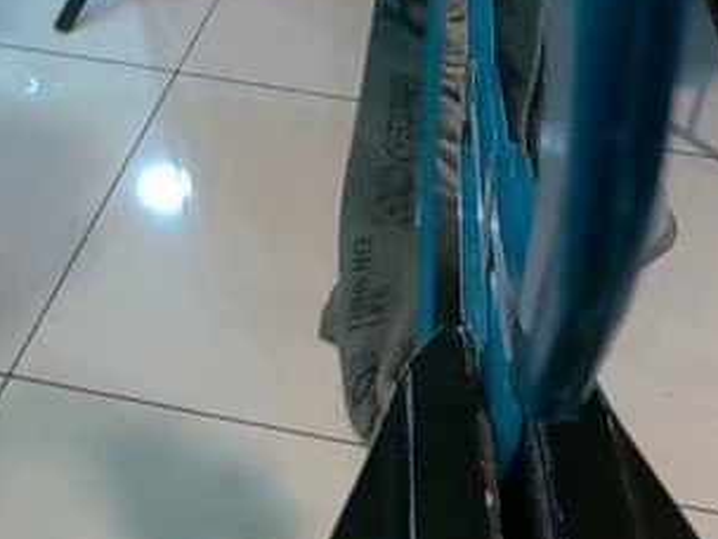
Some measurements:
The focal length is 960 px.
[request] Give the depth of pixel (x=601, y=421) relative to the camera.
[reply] 7.7 centimetres
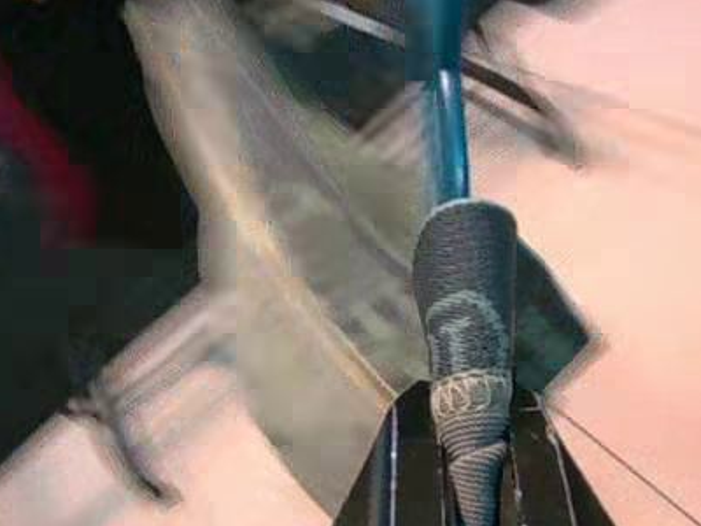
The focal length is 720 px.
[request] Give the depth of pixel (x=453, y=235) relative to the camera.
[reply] 10.1 centimetres
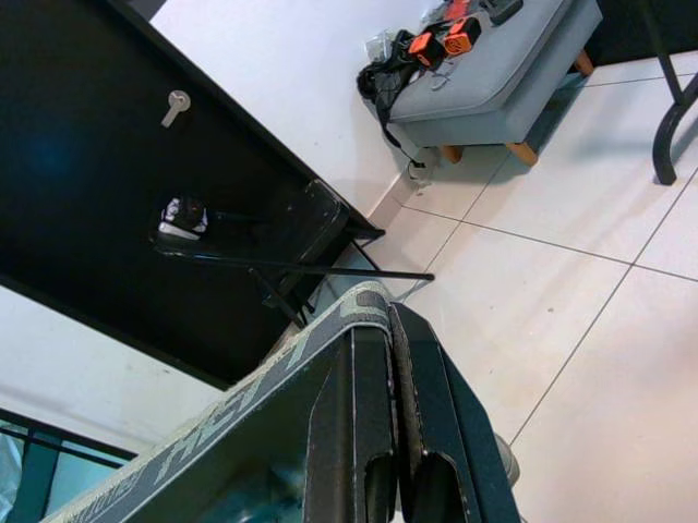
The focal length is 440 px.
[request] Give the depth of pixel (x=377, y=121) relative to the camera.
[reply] 144.3 centimetres
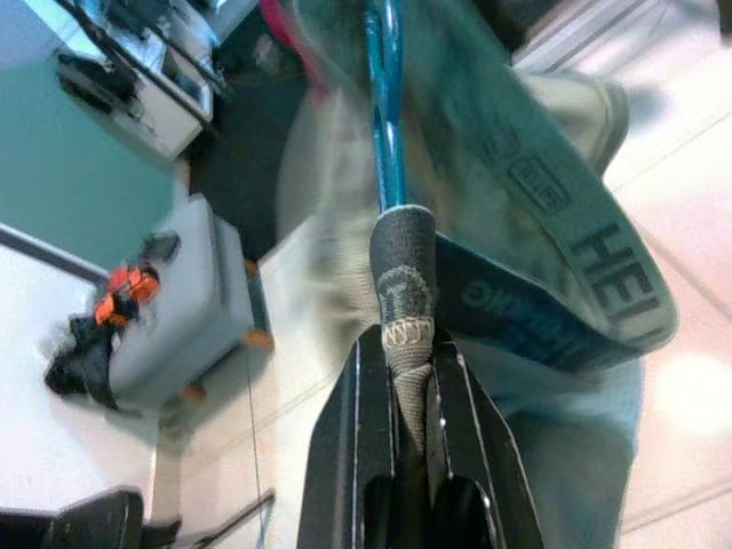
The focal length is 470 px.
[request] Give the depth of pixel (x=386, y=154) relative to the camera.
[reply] 10.9 centimetres
